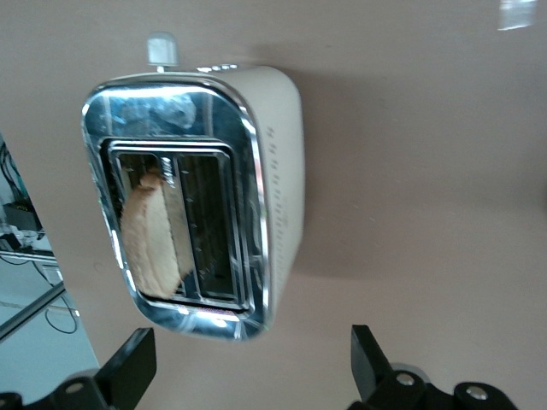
[INFO] point 51,158 depth from viewpoint (cm): 51.2
[INFO] Euclidean point 423,202–point 483,38 (cm): 18.2
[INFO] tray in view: NO
[INFO] toaster in view: YES
